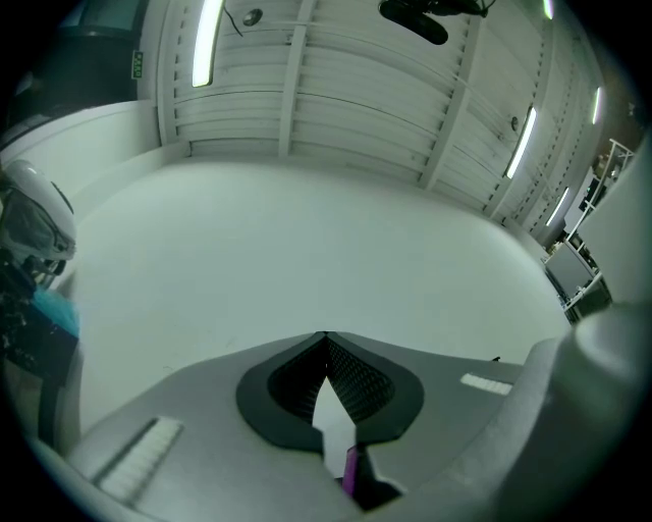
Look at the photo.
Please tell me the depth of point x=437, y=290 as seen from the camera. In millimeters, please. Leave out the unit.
481
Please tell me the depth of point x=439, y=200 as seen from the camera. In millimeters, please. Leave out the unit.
1601
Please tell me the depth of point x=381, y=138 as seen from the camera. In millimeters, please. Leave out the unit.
1560
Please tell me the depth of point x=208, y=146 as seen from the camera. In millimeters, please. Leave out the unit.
1398
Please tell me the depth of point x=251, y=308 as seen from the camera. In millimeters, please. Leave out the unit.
328
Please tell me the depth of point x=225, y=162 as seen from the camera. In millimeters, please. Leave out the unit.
1188
